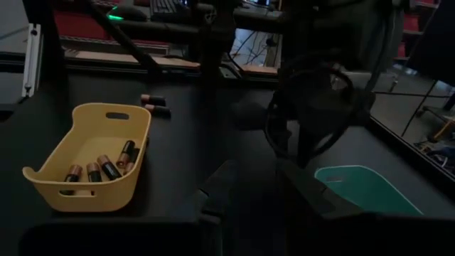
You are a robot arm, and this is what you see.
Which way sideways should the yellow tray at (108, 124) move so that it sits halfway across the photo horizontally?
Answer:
Right
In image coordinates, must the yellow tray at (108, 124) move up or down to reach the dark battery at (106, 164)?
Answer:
Down
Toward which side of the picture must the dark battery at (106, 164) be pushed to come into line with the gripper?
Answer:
Right
